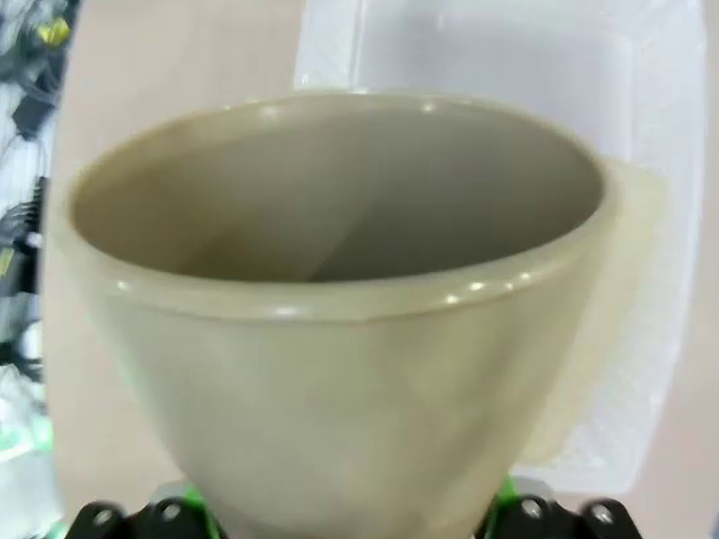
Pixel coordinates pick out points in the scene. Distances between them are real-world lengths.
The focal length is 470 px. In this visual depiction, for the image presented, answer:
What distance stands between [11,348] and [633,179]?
0.716 meters

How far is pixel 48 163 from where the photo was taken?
50.0 centimetres

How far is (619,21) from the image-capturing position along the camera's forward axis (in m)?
0.262

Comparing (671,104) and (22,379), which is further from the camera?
(22,379)

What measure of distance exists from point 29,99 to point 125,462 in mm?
477

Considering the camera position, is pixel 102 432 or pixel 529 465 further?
pixel 102 432

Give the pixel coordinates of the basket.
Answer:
[667,125]

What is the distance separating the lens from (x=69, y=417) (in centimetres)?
35.1

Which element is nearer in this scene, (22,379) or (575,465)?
(575,465)

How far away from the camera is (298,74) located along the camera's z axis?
0.989ft

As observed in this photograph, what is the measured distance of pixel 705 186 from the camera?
25.9 centimetres

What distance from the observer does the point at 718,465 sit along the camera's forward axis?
263 millimetres

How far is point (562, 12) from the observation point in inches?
10.59

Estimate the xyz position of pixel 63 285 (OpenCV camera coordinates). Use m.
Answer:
(-0.248, 0.010, 0.343)

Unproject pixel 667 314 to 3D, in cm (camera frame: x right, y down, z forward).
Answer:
(20.6, 2.7, 26.8)

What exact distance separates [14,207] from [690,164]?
2.344 ft

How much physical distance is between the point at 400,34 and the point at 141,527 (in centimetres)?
30.5

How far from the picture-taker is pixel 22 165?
510 mm
